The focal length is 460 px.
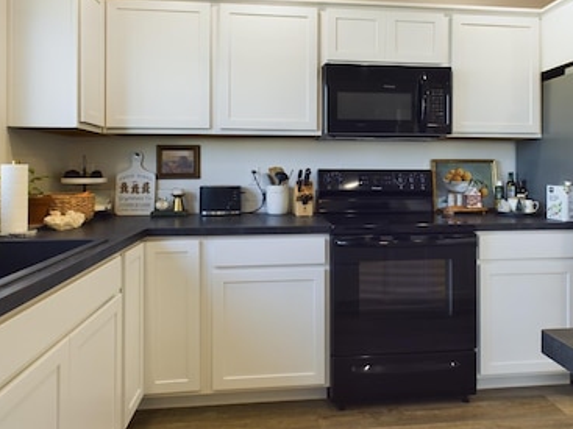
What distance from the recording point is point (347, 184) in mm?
2794

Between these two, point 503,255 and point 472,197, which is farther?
point 472,197

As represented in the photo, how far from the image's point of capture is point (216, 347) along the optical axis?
2223 millimetres

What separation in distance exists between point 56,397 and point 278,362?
45.6 inches

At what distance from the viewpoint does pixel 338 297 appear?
87.4 inches

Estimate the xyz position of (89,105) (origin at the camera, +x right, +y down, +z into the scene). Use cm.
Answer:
(-96, -54, 231)

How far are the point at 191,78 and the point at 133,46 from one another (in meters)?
0.34

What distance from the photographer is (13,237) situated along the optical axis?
6.13ft

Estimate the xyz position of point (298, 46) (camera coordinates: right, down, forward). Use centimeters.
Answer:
(8, -93, 253)

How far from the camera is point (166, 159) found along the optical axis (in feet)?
9.25

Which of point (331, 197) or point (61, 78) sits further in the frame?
point (331, 197)

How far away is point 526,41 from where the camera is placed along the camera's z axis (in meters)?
2.61

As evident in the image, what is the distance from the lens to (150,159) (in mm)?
2818

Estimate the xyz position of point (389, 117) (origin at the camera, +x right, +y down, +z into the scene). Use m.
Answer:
(0.58, -0.54, 2.53)

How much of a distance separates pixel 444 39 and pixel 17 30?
7.09ft

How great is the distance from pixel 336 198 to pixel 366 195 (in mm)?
185

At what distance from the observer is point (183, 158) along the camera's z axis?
283cm

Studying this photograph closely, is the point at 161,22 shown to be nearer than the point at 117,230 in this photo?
No

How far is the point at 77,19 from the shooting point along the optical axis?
2184 mm

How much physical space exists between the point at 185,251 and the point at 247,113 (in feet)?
2.80

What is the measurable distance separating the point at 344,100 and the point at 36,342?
1875mm
